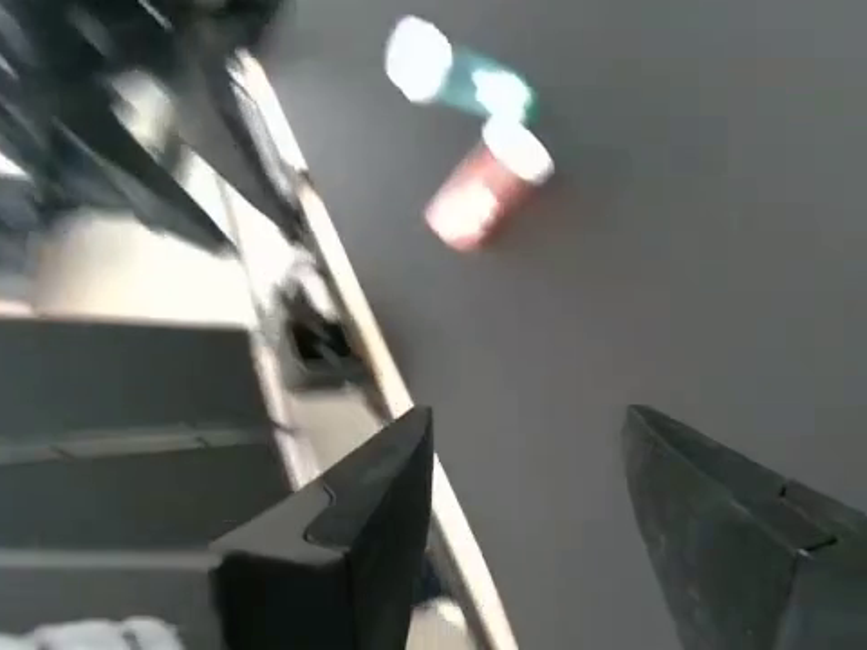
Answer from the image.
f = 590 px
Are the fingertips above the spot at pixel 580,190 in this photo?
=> no
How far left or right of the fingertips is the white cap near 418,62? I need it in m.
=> 0.032 left
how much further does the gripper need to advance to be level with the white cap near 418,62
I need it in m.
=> 0.169
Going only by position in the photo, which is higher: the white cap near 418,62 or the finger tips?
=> the white cap near 418,62
